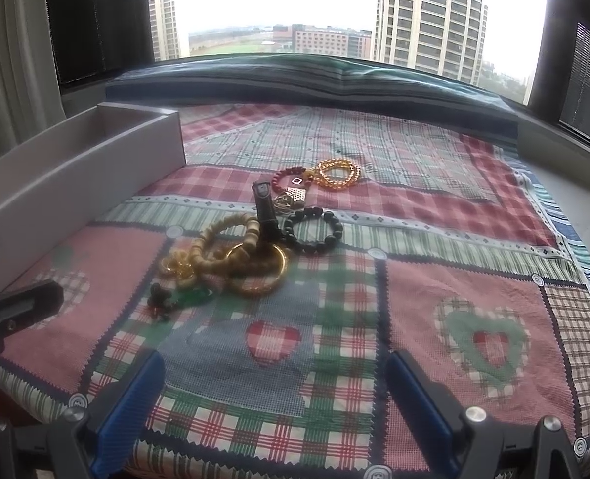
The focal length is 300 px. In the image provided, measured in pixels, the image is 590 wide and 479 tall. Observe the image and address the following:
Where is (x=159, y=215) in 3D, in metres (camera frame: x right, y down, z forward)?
(-0.181, -0.035, 0.381)

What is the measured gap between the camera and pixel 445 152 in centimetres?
59.8

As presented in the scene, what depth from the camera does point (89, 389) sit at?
0.629ft

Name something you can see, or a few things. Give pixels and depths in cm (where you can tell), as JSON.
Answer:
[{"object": "black cord", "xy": [190, 297]}, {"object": "long white box", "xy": [47, 185], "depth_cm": 29.0}, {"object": "black bead bracelet", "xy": [314, 230]}, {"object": "black key fob", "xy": [267, 213], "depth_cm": 32.2}, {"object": "tan wooden bead bracelet", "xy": [230, 240]}, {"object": "amber bead bracelet", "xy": [336, 173]}]

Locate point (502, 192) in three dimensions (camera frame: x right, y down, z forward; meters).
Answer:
(0.404, -0.099, 0.488)

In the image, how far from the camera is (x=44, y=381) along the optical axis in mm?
189

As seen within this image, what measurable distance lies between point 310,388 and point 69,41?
4.282 ft

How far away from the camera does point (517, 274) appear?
0.329 meters

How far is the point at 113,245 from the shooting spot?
0.336 m

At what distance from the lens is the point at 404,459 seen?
0.568 feet

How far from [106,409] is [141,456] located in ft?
0.511

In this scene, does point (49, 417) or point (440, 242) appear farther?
point (440, 242)

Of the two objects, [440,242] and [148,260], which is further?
[440,242]

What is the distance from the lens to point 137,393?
0.269ft

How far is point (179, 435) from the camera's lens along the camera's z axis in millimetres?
175

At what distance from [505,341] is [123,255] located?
0.442 meters

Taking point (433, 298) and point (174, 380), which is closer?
point (174, 380)

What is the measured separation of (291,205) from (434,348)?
24.5 centimetres
